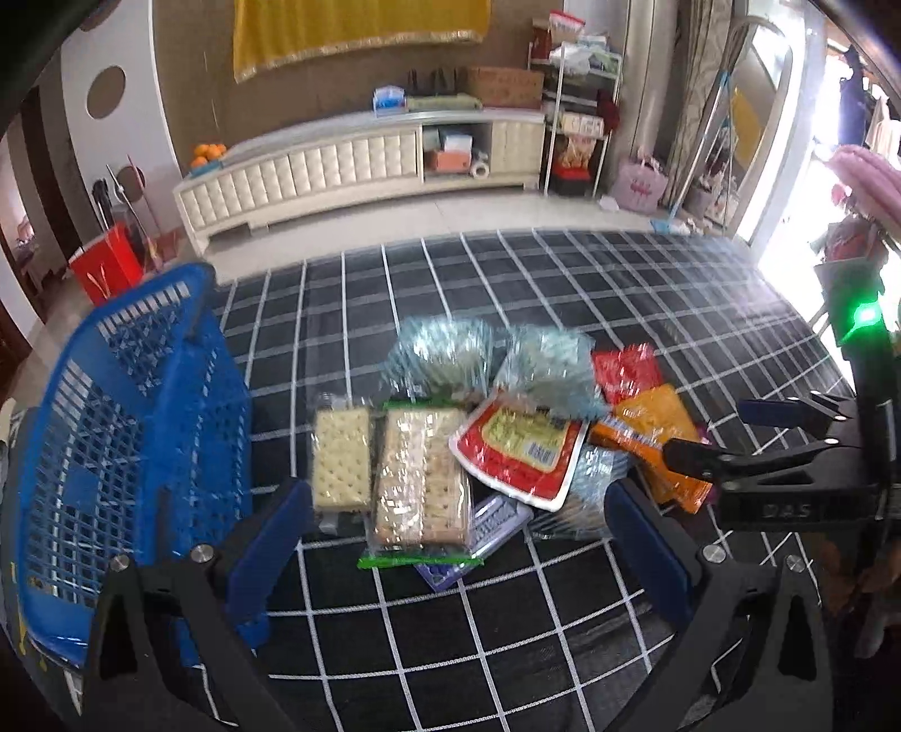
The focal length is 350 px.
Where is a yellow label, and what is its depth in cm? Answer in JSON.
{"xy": [533, 441], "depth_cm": 24.0}
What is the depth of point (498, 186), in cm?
155.6
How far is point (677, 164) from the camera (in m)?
1.34
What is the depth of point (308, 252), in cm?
118.6
